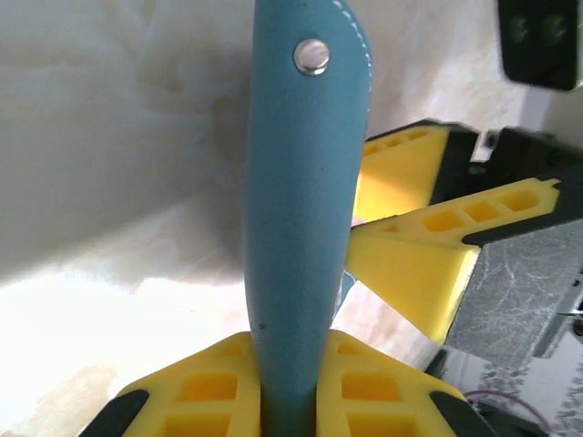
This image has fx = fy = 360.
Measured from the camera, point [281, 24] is 2.1 inches away.
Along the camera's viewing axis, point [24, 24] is 3.2 inches out.
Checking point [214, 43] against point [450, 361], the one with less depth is point [214, 43].
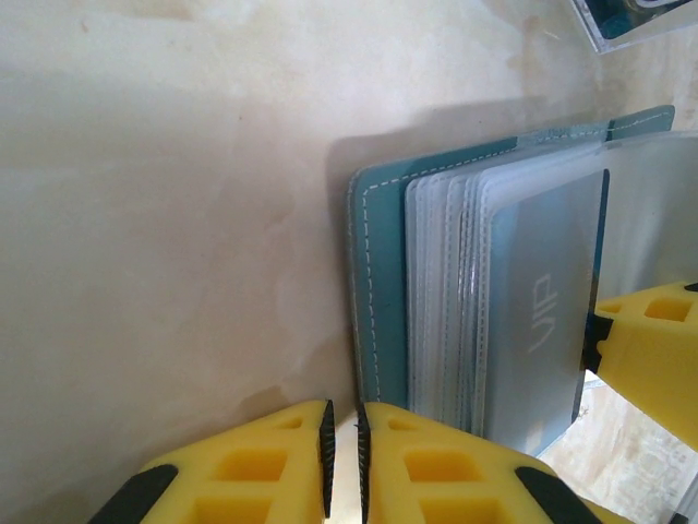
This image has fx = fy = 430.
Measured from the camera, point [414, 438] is 2.8 inches away.
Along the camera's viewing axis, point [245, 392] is 3.2 inches out.
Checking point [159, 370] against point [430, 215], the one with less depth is point [159, 370].
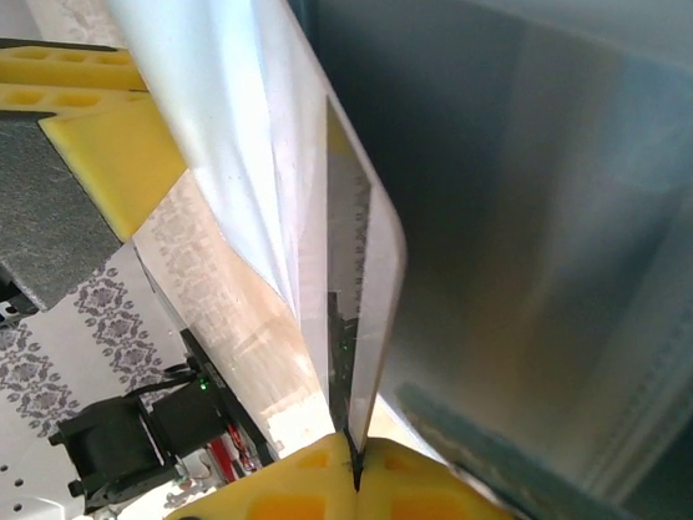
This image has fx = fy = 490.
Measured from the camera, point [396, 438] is 5.7 inches away.
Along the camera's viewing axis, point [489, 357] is 3.4 inches out.
